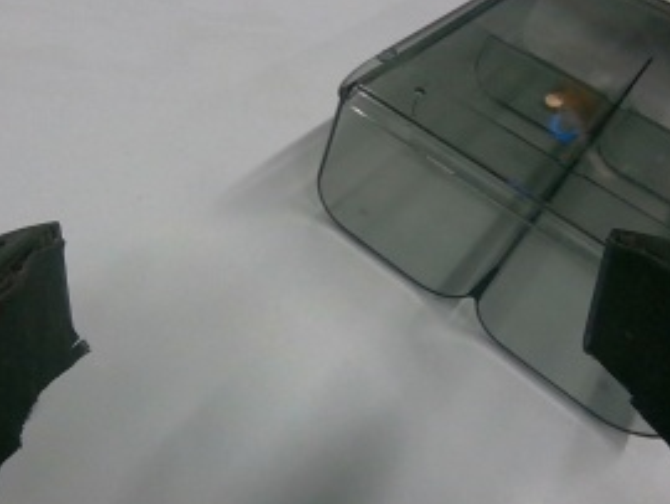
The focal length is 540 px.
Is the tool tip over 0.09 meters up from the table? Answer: No
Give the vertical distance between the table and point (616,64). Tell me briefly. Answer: Point (616,64) is 0.017 meters above the table.
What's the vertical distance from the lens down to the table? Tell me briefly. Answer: The camera is 0.132 meters above the table.
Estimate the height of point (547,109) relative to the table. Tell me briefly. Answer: Measured up from the table, point (547,109) is at 0.000 meters.
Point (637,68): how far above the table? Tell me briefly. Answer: Measured up from the table, point (637,68) is at 0.020 meters.
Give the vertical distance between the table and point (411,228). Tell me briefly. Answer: Measured up from the table, point (411,228) is at 0.019 meters.
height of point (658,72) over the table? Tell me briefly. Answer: Relative to the table, the height of point (658,72) is 0.022 meters.
